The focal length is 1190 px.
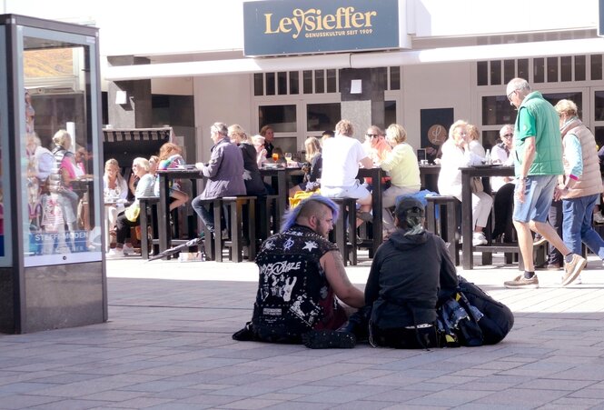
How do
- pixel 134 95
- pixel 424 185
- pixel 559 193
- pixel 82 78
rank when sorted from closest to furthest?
pixel 82 78 < pixel 559 193 < pixel 424 185 < pixel 134 95

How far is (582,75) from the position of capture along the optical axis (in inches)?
887

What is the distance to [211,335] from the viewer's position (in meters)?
8.18

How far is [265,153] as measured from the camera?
58.1ft

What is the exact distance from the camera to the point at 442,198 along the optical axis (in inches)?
517

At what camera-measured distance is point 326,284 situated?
754cm

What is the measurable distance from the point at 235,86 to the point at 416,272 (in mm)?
18649

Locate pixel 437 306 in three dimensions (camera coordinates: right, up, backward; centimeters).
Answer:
(84, -63, -737)

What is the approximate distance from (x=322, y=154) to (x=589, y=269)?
10.9 feet

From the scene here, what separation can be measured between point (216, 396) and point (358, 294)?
1959 mm

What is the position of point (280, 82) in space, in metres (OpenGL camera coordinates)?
(-0.46, 2.59, -25.12)

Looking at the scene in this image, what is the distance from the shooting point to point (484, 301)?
738 centimetres

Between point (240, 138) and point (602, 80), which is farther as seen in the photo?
point (602, 80)

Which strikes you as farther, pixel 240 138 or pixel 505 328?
pixel 240 138

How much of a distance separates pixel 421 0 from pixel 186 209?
5.56 meters

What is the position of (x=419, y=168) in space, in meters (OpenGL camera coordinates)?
(1.42, 0.44, -14.46)

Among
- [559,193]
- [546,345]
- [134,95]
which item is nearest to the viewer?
[546,345]

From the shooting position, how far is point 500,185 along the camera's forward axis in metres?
13.7

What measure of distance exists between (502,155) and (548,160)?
3.75 m

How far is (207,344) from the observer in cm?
777

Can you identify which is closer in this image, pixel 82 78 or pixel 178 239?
pixel 82 78

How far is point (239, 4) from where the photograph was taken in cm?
2028

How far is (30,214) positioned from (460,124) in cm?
645
